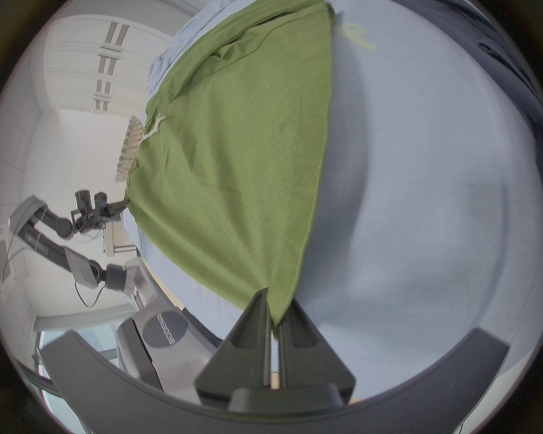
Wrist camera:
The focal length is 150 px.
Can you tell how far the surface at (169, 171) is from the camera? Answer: approximately 0.162 m
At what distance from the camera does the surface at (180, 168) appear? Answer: approximately 0.148 m
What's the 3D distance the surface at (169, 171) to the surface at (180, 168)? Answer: approximately 0.030 m
